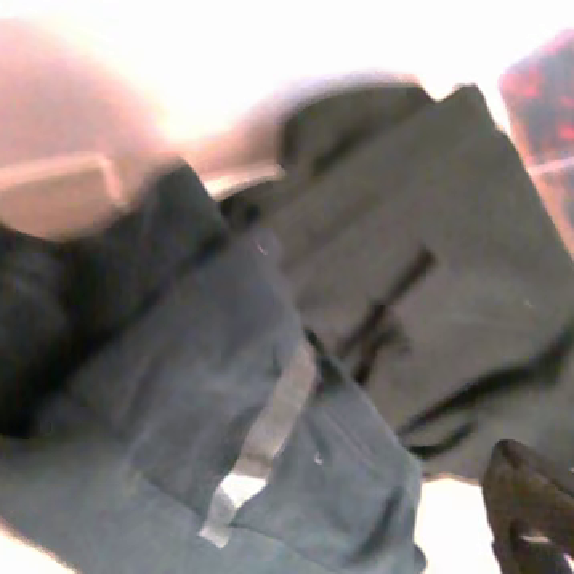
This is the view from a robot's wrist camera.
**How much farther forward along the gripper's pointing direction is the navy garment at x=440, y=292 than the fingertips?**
15.0 centimeters

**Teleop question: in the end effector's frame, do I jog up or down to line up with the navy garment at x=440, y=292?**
Down

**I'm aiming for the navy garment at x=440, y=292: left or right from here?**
Right

